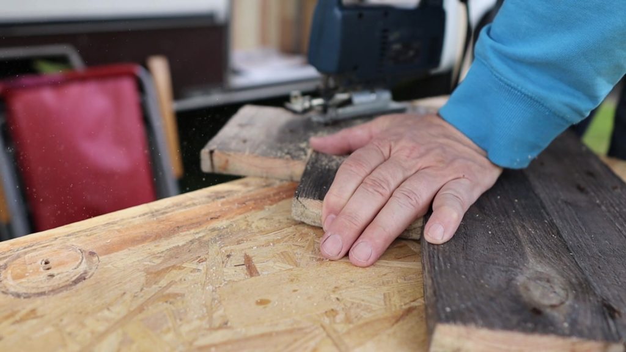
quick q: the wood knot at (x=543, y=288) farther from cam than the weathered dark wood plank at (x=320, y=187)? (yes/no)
No
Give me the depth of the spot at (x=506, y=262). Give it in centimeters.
The depth of the spot at (x=506, y=262) is 47.2 centimeters.
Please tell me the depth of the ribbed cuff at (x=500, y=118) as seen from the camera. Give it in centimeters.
From the viewpoint of this photo, the ribbed cuff at (x=500, y=118) is 57.3 centimeters away.
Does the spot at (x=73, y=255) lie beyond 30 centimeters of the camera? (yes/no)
Yes
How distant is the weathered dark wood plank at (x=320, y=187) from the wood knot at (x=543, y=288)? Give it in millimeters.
The real-world distance between the wood knot at (x=543, y=288) and the weathered dark wood plank at (x=320, y=187) is approximately 197 millimeters.
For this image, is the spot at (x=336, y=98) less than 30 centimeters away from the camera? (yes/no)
No
